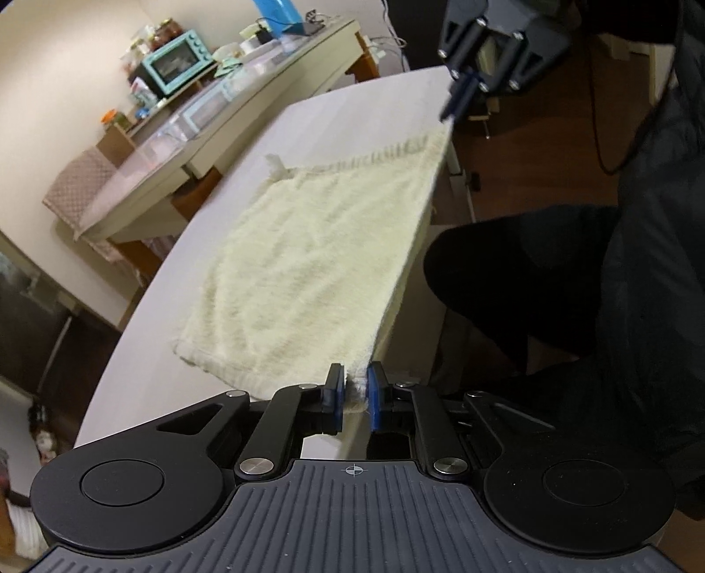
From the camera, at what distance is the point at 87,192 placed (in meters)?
1.210

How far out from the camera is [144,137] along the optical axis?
1.423m

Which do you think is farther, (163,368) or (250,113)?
(250,113)

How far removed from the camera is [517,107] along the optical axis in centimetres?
131.0

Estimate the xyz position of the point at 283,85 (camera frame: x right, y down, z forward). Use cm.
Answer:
(-15.3, -45.1, 61.3)

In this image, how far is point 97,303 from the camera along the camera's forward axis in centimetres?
144.7

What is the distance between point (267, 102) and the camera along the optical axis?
1.901 feet

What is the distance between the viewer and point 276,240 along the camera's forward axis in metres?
0.305

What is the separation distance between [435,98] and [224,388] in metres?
0.410

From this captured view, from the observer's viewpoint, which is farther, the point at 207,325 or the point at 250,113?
the point at 250,113

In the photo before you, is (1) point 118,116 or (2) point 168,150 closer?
(2) point 168,150

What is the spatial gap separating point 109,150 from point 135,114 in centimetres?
32.0

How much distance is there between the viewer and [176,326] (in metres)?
0.314

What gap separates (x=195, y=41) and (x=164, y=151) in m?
1.587

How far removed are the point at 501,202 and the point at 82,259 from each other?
200.3 centimetres

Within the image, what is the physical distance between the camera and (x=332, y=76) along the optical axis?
0.774 meters

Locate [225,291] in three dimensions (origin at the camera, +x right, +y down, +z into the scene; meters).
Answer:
(-0.121, 0.000, 0.297)

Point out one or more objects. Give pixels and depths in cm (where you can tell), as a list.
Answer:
- cream towel (308, 259)
- white desk (366, 110): 42.1 cm
- fringed hem (374, 161)
